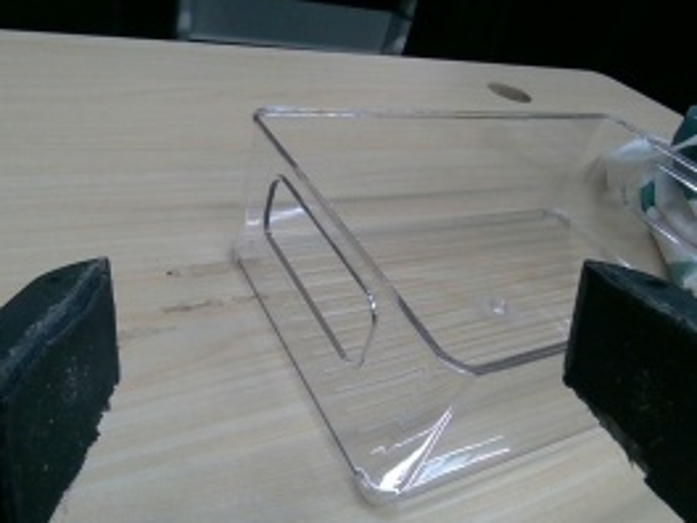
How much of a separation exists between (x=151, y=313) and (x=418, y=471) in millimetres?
133

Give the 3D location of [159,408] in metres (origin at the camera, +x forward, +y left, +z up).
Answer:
(0.218, 0.074, -0.057)

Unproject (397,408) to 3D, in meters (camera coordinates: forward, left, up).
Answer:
(0.199, -0.016, -0.050)

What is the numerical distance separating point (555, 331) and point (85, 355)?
287mm

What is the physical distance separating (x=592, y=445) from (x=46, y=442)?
253 mm

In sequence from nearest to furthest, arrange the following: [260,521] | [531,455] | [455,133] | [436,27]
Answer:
[260,521]
[531,455]
[455,133]
[436,27]

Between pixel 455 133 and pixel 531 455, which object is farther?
pixel 455 133

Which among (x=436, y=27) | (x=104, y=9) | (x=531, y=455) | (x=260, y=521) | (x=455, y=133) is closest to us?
(x=260, y=521)

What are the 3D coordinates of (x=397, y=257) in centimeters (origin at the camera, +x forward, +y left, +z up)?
(33.6, -2.7, 0.2)

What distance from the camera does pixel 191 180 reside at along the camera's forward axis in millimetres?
342

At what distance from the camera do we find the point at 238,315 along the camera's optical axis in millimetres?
267

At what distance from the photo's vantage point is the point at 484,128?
32.8cm

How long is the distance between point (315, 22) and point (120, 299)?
1.443m

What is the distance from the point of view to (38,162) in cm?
31.4

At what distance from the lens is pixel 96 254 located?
0.271 meters

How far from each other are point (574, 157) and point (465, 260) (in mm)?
111

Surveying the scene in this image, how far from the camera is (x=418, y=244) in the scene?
352mm

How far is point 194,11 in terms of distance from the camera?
1392 millimetres

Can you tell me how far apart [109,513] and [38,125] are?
261 millimetres

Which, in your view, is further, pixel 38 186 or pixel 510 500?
pixel 38 186

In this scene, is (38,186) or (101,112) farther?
(101,112)

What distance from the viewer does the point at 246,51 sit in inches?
20.60

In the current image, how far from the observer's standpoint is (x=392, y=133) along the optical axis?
298 millimetres
